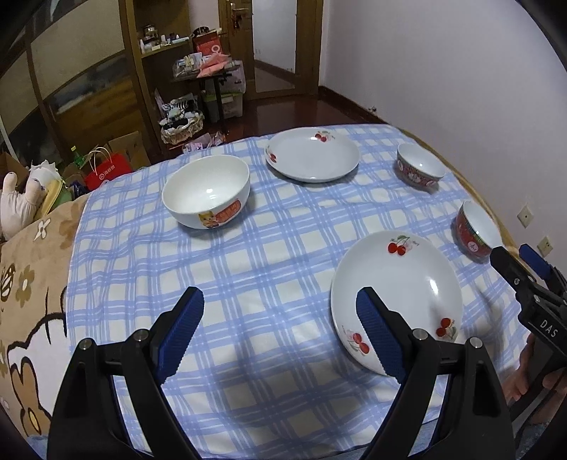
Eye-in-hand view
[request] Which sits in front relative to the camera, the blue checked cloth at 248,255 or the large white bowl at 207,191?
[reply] The blue checked cloth
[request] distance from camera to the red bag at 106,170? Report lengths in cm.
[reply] 73.9 cm
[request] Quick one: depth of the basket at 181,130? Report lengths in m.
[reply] 1.065 m
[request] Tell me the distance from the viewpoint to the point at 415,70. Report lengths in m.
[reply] 0.897 m
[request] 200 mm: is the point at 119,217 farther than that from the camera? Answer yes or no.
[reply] Yes
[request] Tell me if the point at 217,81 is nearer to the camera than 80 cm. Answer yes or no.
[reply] No
